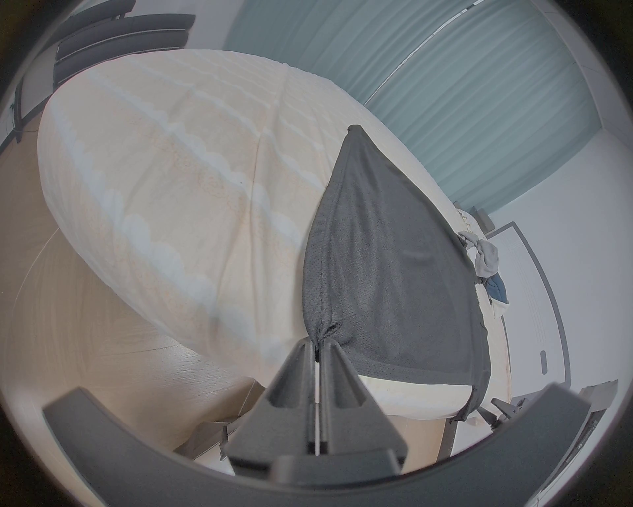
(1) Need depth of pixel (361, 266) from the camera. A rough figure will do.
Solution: Depth: 6 inches.
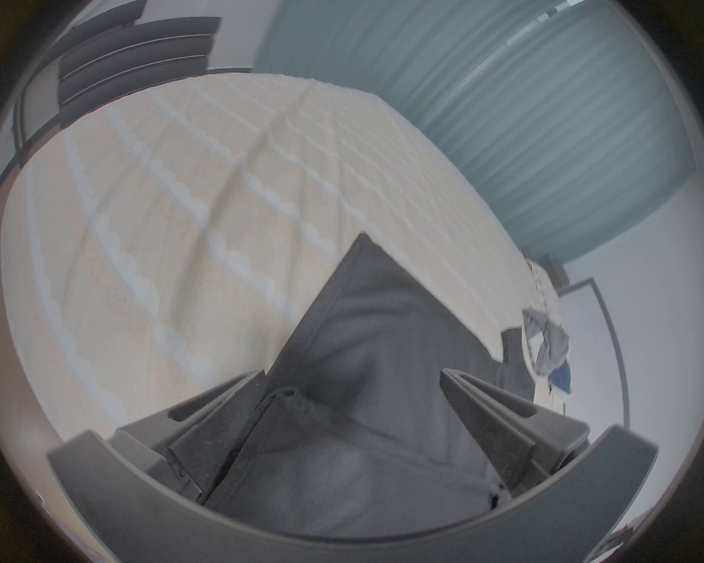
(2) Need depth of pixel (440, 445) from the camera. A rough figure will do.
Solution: Depth: 6 inches.
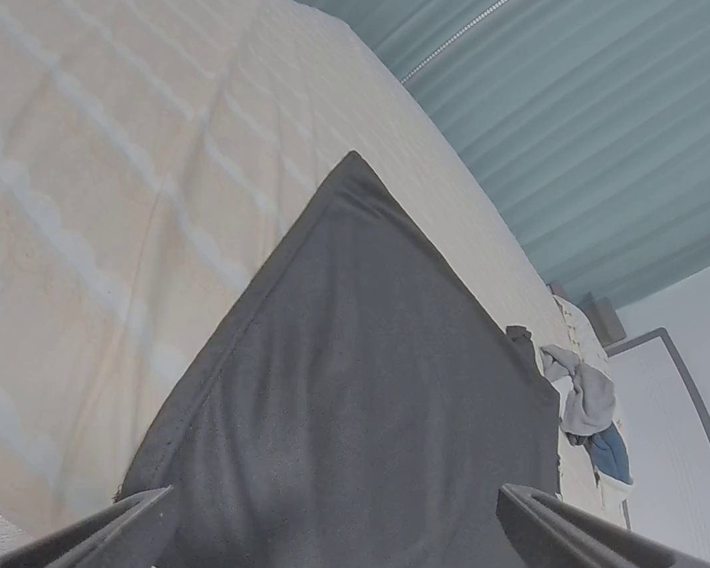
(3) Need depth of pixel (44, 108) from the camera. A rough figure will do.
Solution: Depth: 6 inches.
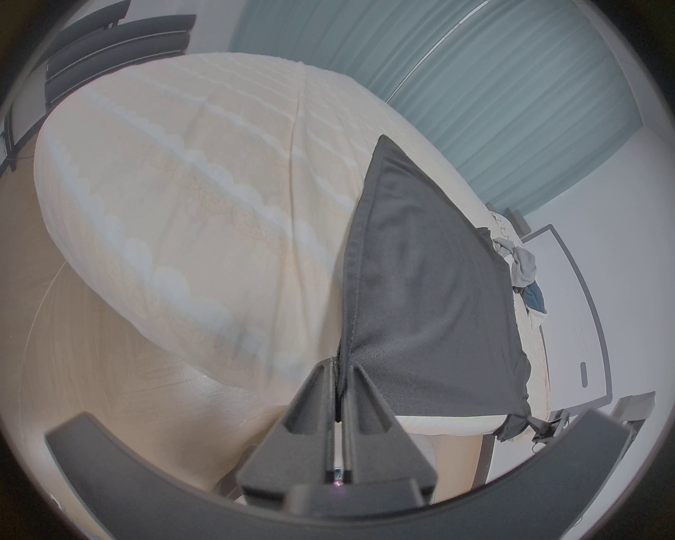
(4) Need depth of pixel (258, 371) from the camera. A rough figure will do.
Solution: Depth: 4 inches.
